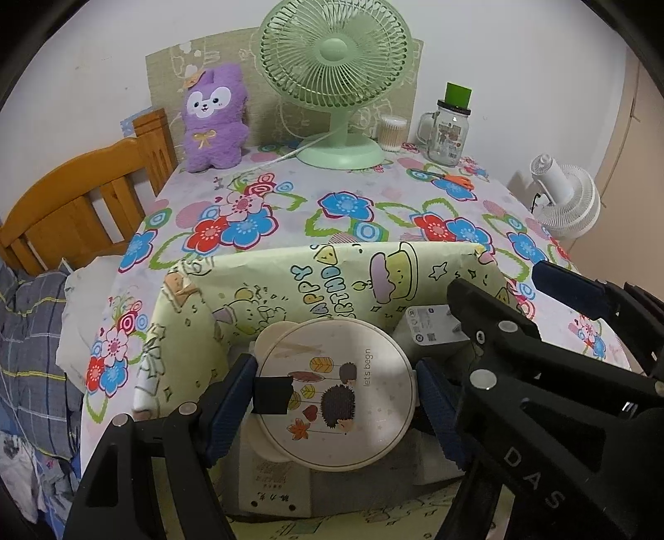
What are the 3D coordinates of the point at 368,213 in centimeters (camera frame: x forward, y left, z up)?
(31.6, -4.3, 9.9)

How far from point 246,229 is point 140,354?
18.7 centimetres

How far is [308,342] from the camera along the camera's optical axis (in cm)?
11.7

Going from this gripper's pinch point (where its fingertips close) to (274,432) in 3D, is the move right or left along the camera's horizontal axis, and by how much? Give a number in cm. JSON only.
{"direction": "left", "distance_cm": 2.5}

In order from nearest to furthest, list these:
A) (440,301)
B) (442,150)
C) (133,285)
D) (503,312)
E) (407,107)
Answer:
(503,312), (440,301), (133,285), (442,150), (407,107)

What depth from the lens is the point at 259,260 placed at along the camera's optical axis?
0.128 metres

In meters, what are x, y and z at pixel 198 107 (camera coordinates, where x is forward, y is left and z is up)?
(0.320, 0.242, 0.326)

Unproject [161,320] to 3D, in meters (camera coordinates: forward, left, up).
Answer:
(0.102, 0.083, -0.014)

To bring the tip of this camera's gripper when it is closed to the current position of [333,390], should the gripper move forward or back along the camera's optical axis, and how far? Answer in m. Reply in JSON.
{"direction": "back", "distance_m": 0.026}

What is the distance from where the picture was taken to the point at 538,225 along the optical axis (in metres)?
0.359

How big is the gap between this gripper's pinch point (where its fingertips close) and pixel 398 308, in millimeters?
63

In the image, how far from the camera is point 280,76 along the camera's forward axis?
257mm

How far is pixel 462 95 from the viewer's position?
1.108 ft

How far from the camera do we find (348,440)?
92 mm

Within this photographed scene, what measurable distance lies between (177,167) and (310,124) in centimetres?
30.6

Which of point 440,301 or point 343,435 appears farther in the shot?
point 440,301

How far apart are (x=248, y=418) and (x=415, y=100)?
0.656 metres

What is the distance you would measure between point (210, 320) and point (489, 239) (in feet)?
1.143

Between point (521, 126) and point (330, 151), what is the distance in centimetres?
64.8

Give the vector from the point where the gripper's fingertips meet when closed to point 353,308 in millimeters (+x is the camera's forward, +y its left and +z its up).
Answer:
(33, -13, 23)

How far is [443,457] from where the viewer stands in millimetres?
119

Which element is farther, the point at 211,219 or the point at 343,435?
the point at 211,219

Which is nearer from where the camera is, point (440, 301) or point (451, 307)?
point (451, 307)

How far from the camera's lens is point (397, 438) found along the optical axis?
0.093 meters

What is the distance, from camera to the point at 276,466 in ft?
0.390

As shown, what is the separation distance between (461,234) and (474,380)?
30.4cm

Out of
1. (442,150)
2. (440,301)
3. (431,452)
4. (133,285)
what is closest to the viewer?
(431,452)
